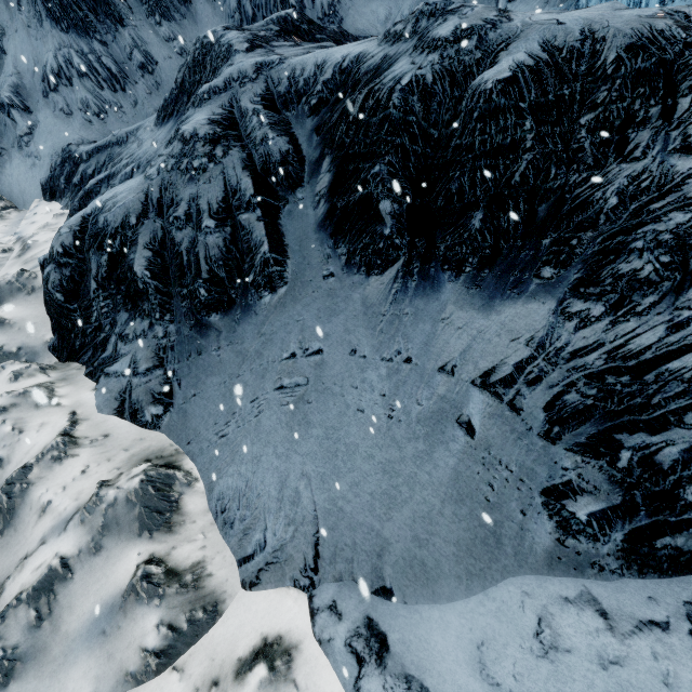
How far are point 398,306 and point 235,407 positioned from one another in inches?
94.2

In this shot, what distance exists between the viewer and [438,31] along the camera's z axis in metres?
4.61

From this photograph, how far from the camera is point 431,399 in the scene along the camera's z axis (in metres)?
3.61

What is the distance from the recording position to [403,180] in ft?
15.0

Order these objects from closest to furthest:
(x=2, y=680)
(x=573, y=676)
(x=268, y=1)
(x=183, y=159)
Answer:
(x=573, y=676), (x=2, y=680), (x=183, y=159), (x=268, y=1)

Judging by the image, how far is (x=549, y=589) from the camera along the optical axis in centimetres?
275

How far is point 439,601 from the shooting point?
2930 mm

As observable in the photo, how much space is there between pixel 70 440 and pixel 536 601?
199 inches

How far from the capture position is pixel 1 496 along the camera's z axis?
3.58m

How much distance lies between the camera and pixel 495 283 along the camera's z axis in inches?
151

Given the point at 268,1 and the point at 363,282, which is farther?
the point at 268,1

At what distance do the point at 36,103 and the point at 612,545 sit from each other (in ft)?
72.7

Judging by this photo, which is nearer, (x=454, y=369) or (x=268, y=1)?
(x=454, y=369)

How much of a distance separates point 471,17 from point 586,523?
19.5ft

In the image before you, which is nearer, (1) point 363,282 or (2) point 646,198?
(2) point 646,198

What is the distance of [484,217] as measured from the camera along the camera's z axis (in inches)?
157

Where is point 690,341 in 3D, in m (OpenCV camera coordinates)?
(2.73, -0.04, 2.74)

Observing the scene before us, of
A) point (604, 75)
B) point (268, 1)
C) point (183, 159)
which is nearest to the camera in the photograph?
point (604, 75)

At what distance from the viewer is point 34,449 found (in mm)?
4133

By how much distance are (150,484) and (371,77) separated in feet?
21.4

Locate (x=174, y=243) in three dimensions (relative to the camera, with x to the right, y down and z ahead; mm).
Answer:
(-2804, -1672, 5660)

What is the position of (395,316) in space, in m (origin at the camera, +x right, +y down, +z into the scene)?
(0.60, -0.36, 4.23)

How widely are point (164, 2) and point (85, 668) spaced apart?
2127 centimetres
